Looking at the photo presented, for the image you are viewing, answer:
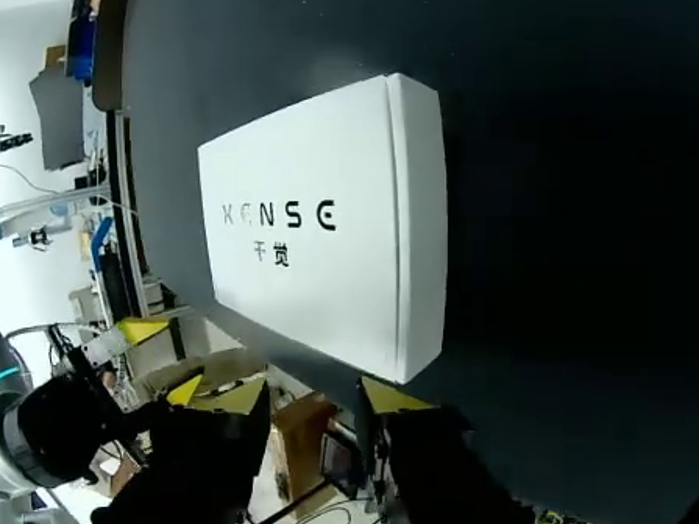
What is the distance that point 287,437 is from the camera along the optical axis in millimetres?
1082

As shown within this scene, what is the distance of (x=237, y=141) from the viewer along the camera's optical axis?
18.4cm

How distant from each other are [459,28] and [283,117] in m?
0.10

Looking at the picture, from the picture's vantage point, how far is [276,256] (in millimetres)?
178

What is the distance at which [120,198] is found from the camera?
1085mm

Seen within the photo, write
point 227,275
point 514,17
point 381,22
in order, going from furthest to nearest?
point 227,275 > point 381,22 > point 514,17

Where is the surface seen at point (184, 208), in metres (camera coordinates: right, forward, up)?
(-0.216, 0.392, 0.072)

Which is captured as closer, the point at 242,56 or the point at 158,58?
the point at 242,56

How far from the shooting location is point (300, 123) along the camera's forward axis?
0.464 feet

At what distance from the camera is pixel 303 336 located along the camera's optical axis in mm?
179

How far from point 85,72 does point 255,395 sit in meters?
2.48

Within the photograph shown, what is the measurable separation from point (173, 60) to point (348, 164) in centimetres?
40.8

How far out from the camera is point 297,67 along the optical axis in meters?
0.20

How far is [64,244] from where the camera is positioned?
2.30 metres

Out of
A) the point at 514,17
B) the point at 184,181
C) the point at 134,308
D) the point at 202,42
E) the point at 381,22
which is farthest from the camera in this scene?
the point at 134,308

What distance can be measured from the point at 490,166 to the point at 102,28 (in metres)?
2.05

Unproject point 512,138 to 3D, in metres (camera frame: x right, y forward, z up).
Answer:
(0.072, 0.123, 0.053)

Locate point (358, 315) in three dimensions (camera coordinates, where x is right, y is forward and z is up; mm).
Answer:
(4, 146, -24)

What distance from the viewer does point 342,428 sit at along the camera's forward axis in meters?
0.99

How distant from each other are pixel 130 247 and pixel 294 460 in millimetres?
1104

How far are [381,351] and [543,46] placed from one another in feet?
0.51

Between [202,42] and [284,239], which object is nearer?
[284,239]

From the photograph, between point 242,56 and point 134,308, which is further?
point 134,308
